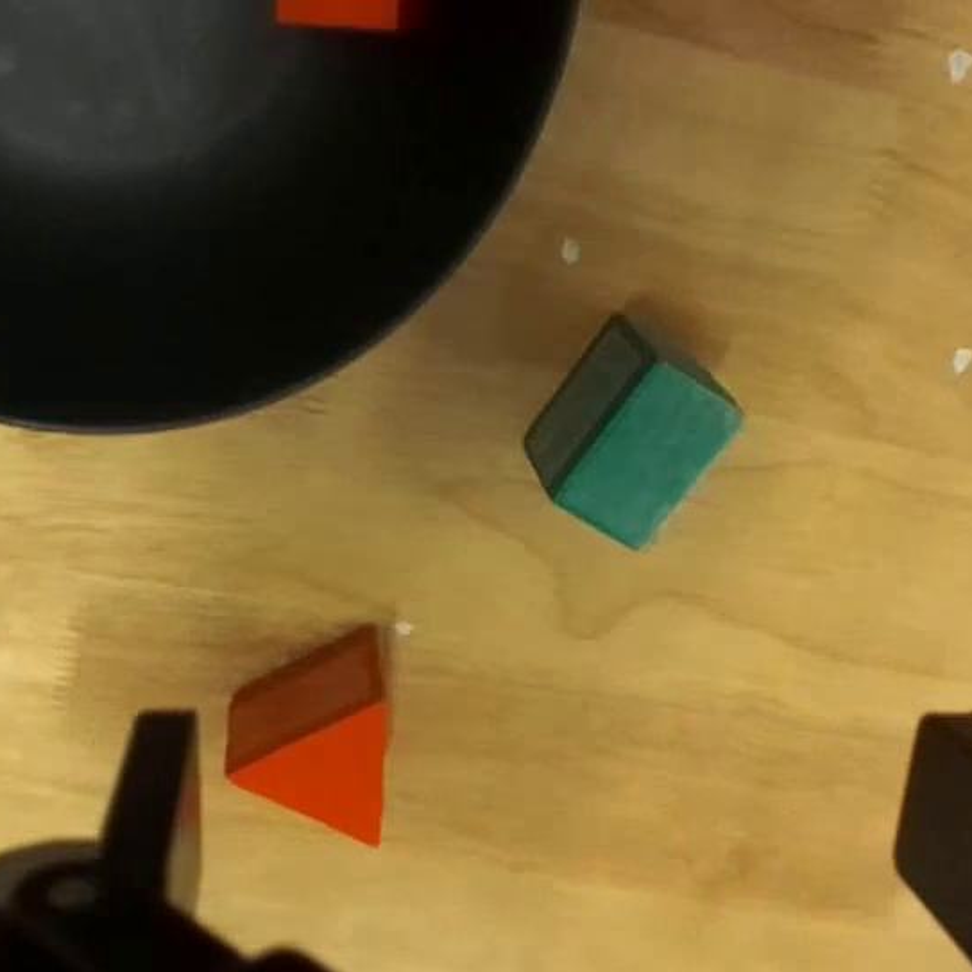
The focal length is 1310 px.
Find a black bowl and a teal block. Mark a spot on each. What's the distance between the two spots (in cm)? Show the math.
Black bowl: pixel (97, 208), depth ≈ 29.1 cm
Teal block: pixel (638, 423), depth ≈ 29.1 cm
Gap across the image ≈ 12.9 cm
Depth gap = 29.1 - 29.1 = 0.0 cm
Straight-line distance = √(gap across the image² + depth gap²) = √(12.9² + 0.0²) = 12.9 cm
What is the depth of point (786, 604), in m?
0.359
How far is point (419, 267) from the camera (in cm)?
25.1
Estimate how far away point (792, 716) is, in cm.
37.8
